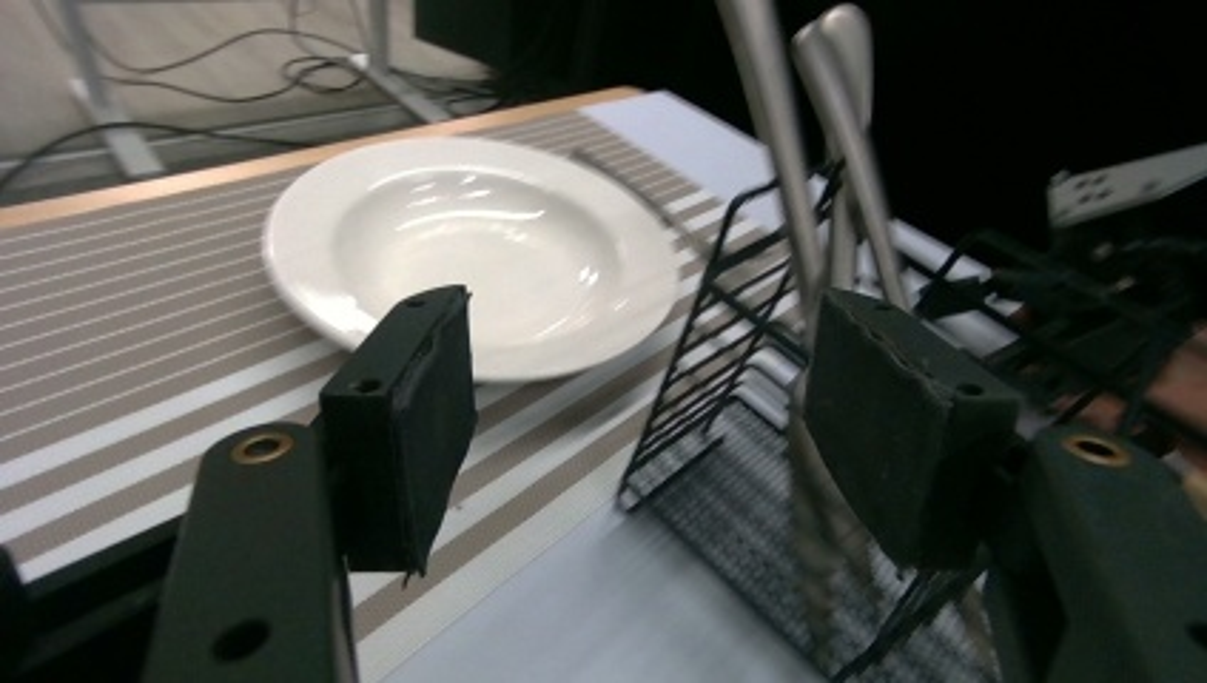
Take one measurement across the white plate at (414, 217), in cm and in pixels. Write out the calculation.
Physical size: about 20.2 cm
Opposite edges: (275, 209), (669, 303)
Size in pixels = sqrt((669 - 275)^2 + (303 - 209)^2) = 405 px
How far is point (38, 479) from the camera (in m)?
0.22
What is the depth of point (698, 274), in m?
0.40
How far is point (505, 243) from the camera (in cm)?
37.4
